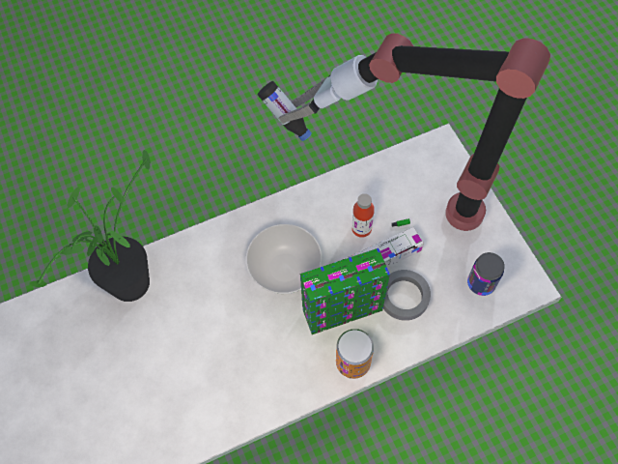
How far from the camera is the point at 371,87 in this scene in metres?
1.549

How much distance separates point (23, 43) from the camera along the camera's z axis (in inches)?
116.34

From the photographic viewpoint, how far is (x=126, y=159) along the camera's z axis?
270.5cm

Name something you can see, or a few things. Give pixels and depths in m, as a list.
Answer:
- bowl [282,257]: 1.670 m

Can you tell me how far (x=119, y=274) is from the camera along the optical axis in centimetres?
154.1

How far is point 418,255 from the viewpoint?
167.0 cm

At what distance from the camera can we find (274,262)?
5.462ft

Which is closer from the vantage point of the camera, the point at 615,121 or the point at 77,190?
the point at 77,190

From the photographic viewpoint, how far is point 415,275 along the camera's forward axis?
162.4 centimetres

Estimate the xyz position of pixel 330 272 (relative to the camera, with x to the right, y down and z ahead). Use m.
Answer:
(0.042, 0.077, 1.434)

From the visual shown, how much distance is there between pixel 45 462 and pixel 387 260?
0.817 m

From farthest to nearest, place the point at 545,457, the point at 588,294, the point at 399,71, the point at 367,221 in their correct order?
the point at 588,294, the point at 545,457, the point at 367,221, the point at 399,71

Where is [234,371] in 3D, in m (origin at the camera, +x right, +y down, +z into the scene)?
(-0.157, 0.293, 1.560)

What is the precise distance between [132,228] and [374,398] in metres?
1.011

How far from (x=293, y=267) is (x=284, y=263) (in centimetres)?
2.2

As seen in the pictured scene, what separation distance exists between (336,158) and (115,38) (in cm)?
104.3

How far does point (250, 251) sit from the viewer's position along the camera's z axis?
1.632 meters

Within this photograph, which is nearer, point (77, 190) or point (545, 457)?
point (77, 190)
